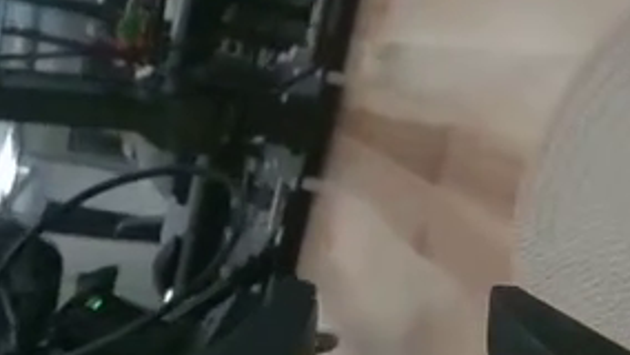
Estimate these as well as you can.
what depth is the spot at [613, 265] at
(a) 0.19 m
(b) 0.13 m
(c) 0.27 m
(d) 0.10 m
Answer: (c) 0.27 m
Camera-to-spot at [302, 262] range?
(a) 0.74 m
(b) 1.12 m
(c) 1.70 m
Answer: (a) 0.74 m
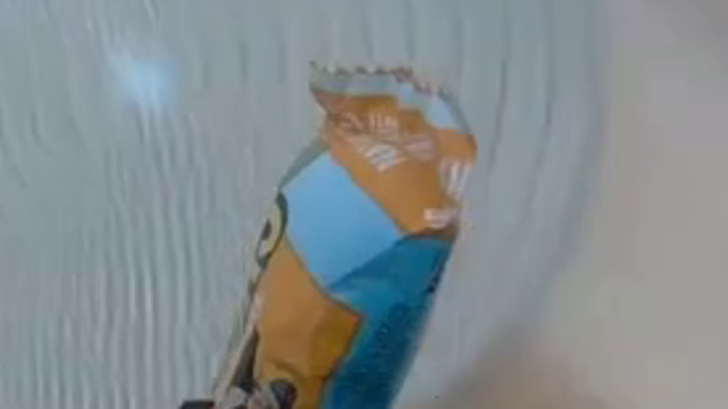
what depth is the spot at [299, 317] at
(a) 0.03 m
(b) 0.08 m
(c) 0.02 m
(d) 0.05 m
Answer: (b) 0.08 m
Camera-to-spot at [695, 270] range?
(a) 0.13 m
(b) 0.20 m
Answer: (b) 0.20 m
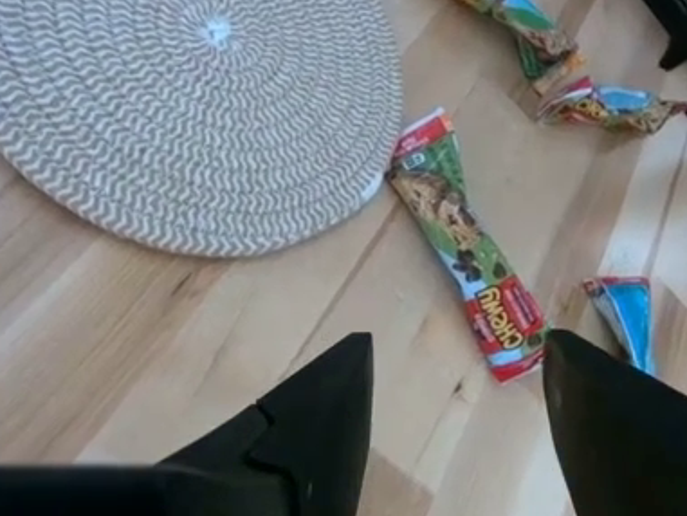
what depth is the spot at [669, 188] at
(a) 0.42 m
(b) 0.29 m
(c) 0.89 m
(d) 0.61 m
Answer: (a) 0.42 m
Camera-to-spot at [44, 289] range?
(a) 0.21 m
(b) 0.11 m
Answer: (a) 0.21 m
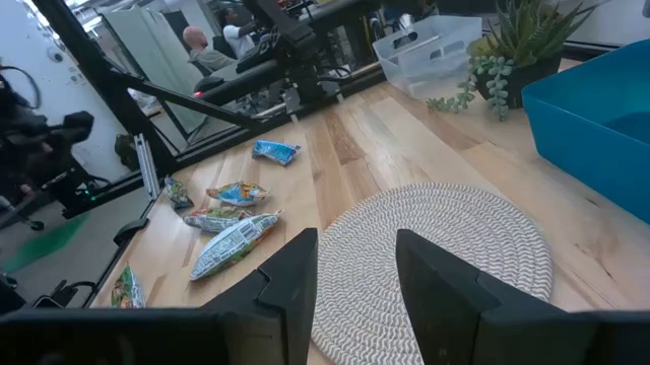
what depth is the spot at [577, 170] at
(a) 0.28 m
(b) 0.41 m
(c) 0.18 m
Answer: (a) 0.28 m
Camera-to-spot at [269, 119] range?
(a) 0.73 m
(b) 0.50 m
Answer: (a) 0.73 m
